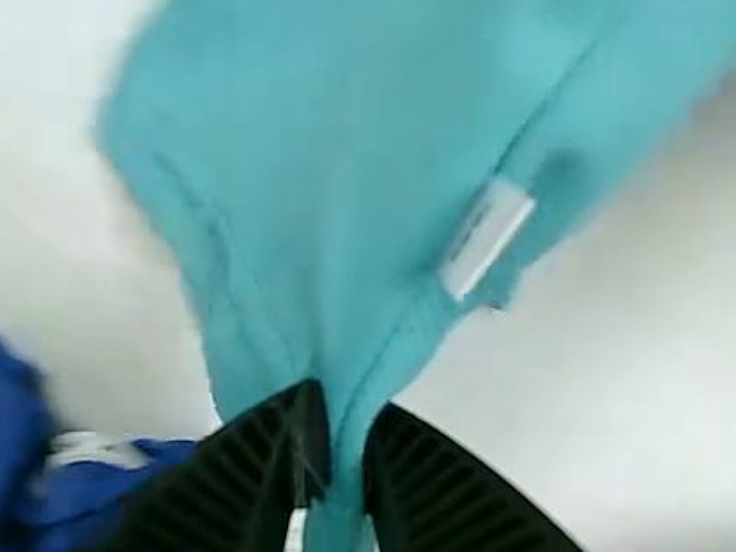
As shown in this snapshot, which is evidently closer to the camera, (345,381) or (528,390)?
(345,381)

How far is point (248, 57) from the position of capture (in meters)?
0.23

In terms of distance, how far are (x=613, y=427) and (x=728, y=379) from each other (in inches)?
1.41

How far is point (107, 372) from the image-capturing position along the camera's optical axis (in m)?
0.28

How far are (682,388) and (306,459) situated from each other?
15.5 cm

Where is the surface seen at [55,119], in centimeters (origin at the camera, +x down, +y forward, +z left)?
(-5.1, 26.3, 10.1)

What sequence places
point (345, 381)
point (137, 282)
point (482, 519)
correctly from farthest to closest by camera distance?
1. point (137, 282)
2. point (345, 381)
3. point (482, 519)

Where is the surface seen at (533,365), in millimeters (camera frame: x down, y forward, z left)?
(28, 245, -51)

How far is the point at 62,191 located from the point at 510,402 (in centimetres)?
16.3

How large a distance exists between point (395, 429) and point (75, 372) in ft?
0.64

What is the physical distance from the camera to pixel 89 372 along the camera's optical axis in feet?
0.93

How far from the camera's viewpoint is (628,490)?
0.25 meters

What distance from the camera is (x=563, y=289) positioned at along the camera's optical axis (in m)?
0.24

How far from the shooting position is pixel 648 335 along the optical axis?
0.768ft

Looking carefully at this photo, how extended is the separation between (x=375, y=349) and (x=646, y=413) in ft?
0.45

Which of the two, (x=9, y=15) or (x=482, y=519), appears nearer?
(x=482, y=519)

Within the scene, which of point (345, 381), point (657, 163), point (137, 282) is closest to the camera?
point (345, 381)

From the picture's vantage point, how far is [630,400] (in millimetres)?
240

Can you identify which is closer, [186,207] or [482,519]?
[482,519]

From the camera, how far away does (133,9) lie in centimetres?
24.7

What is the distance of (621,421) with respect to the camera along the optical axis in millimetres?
242

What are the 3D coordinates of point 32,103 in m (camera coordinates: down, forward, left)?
(-0.056, 0.264, 0.109)

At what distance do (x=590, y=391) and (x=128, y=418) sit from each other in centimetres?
16.0
